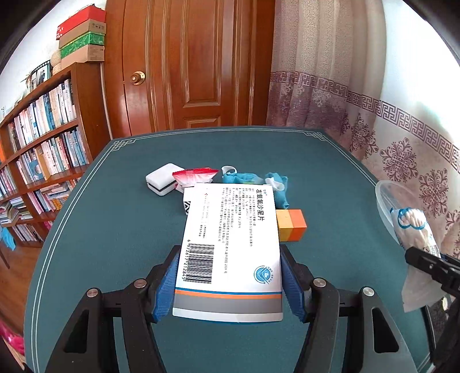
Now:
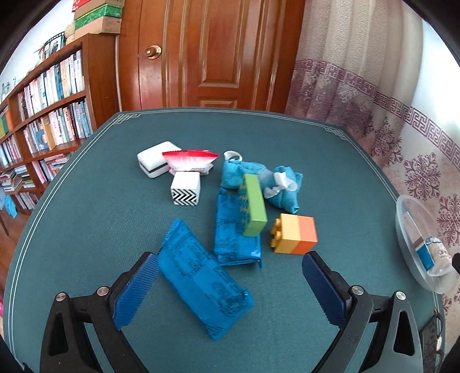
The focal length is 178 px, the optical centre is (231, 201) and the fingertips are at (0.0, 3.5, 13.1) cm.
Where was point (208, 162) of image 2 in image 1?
[210, 177]
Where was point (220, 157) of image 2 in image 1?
[219, 171]
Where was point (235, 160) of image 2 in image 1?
[231, 173]
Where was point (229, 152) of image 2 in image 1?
[225, 167]
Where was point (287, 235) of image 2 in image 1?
[282, 225]
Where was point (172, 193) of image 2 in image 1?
[185, 205]
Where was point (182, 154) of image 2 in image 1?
[188, 172]
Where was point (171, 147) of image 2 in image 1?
[174, 167]
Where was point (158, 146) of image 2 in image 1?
[163, 168]
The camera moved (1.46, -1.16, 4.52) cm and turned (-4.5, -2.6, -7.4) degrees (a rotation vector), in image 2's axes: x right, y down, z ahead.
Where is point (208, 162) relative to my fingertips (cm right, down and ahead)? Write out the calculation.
Same point in image 1: (210, 177)
Lens distortion: small
With the camera's turn undone = (210, 177) rotated by (4.5, 2.6, 7.4) degrees = (222, 161)
Parallax in x = 222 - 208 = 14 px
Pixels from centre = 222 - 231 = -9 px
Depth = (focal length * move right - pixels from centre * move ahead) / parallax = (178 * 1.46 - (-9) * 4.52) / 14 = (259.88 - (-40.68)) / 14 = 300.56 / 14 = 21.5 cm
Right of the camera: about -2.8 cm
Down from the camera: about -4.9 cm
Offset = (right, down, depth) - fingertips = (-2.8, -4.9, 21.5) - (0.0, 3.5, 13.1) = (-2.8, -8.4, 8.4) cm
Would closing now pinch that exact spot? no
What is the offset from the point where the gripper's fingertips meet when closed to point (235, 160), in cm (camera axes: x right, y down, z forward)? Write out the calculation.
Same point in image 1: (231, 173)
Lens distortion: small
With the camera's turn undone = (231, 173) rotated by (4.5, 2.6, 7.4) degrees = (244, 159)
Parallax in x = 244 - 235 = 9 px, too small to triangulate
Depth: about 22.6 cm
Right of the camera = (x - centre x) * depth / focal length = (235 - 231) * 22.6 / 178 = 0.5 cm
Down from the camera = (y - centre y) * depth / focal length = (160 - 201) * 22.6 / 178 = -5.2 cm
Offset = (right, down, depth) - fingertips = (0.5, -5.2, 22.6) - (0.0, 3.5, 13.1) = (0.5, -8.7, 9.5) cm
Would closing now pinch that exact spot? no
